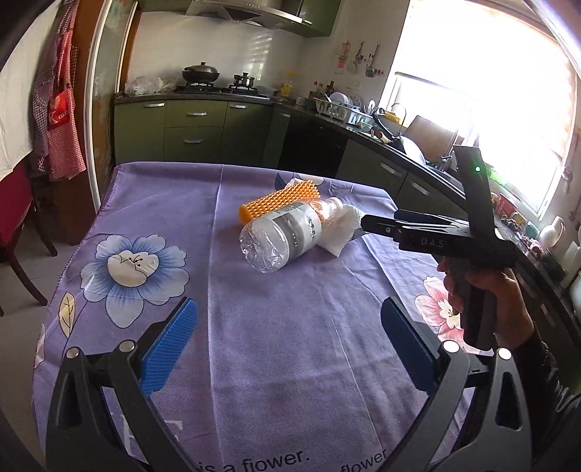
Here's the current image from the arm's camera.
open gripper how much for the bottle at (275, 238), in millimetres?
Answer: About 62 millimetres.
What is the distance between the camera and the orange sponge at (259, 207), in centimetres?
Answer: About 31.6 centimetres.
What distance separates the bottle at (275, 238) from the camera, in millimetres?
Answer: About 249 millimetres.
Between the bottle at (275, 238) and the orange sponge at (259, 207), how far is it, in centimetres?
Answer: About 8.5 centimetres.
